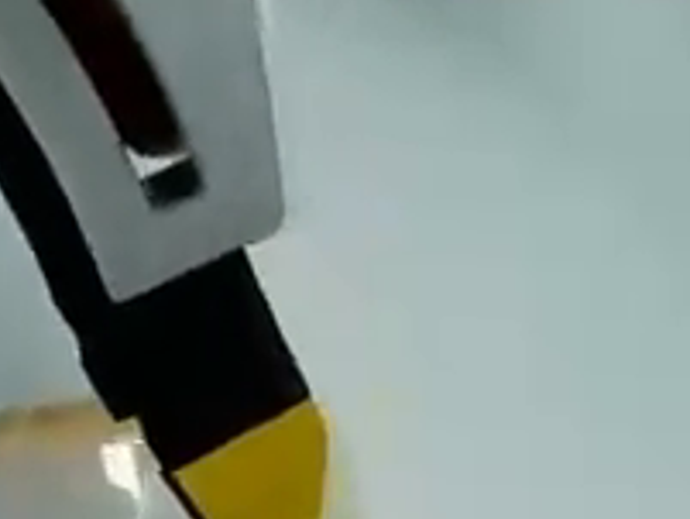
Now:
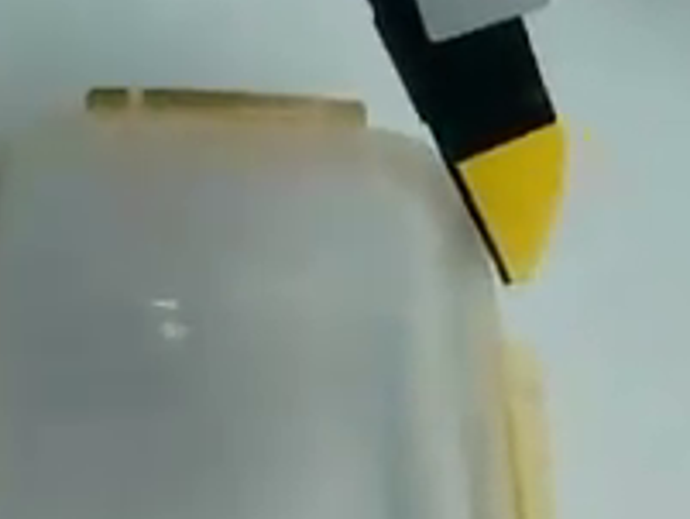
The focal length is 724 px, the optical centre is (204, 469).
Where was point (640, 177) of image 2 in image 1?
[450, 239]
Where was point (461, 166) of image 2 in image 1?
moved
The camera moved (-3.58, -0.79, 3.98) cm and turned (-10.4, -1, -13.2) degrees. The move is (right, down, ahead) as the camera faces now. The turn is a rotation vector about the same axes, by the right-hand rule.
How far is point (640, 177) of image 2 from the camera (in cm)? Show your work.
Match in image 1: (450, 239)
Lens distortion: too large to triangulate
Depth by eye ~ 24.5 cm
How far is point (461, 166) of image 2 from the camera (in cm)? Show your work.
Match in image 1: it moved, so can't triangulate
Depth by eye ~ 11.1 cm
